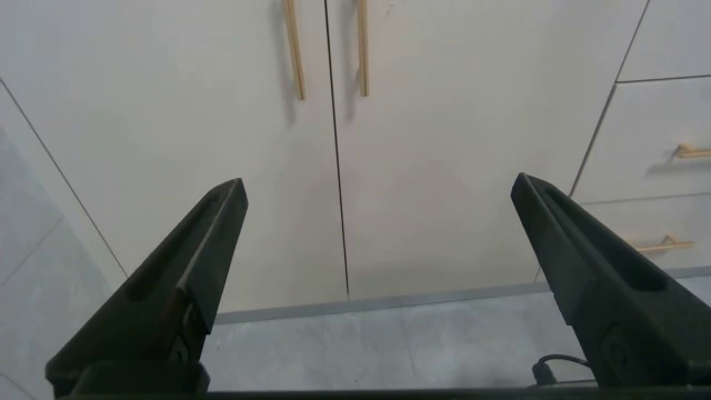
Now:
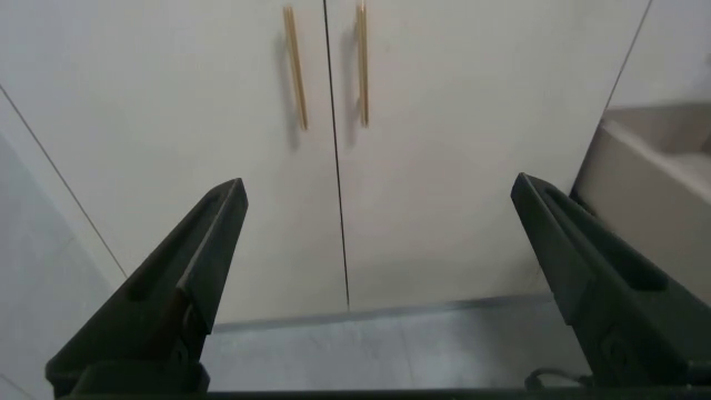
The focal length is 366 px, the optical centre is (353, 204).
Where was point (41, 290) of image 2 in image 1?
[28, 274]
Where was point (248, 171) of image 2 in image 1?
[243, 150]
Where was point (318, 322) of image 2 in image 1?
[317, 314]
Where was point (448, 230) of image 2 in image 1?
[450, 214]
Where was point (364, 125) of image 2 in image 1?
[364, 95]
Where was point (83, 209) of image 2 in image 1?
[72, 190]
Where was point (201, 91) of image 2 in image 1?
[194, 62]
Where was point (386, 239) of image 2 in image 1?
[386, 223]
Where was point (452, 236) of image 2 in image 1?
[455, 220]
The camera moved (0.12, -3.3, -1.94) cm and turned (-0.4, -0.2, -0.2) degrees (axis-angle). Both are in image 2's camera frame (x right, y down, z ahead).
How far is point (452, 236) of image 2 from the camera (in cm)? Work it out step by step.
Match in image 1: (455, 220)
Lens distortion: small
Corrected for the turn = (455, 220) rotated by (0.4, 0.2, 0.2) degrees = (456, 218)
Shift in y = 218 − 236 = -18 px
Pixels from centre = 218 − 204 = 14 px
Depth = (focal length × move down − pixels from centre × move ahead) / shift = (366 × (-3.3) − 14 × (-1.94)) / (-18) = (-1207.8 − (-27.16)) / (-18) = -1180.64 / (-18) = 65.6 cm
